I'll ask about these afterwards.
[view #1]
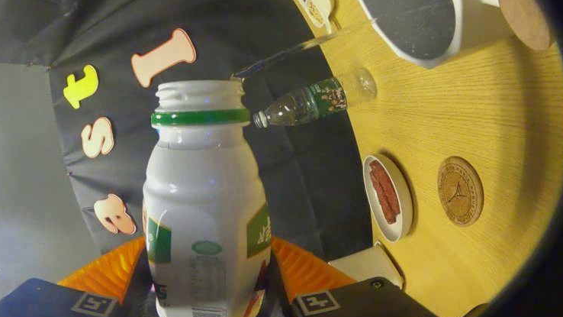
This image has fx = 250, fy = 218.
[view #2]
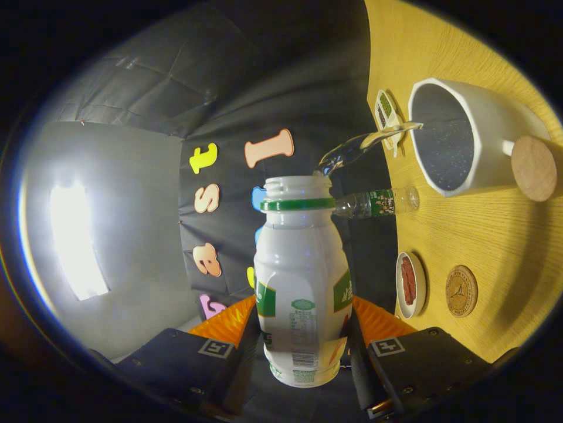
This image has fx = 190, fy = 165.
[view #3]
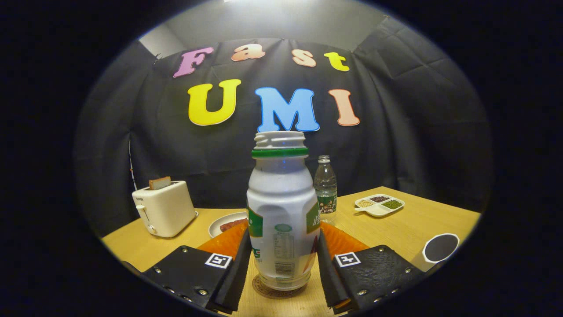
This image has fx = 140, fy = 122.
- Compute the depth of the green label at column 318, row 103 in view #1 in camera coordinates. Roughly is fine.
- Maybe 38 centimetres.
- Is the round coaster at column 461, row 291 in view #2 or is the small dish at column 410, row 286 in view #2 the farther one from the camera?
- The small dish is further.
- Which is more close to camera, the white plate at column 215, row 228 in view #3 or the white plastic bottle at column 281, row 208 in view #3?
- Going with the white plastic bottle.
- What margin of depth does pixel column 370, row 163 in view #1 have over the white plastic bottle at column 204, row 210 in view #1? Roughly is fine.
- Estimated 42 centimetres.
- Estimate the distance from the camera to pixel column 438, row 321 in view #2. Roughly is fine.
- Maybe 20 centimetres.
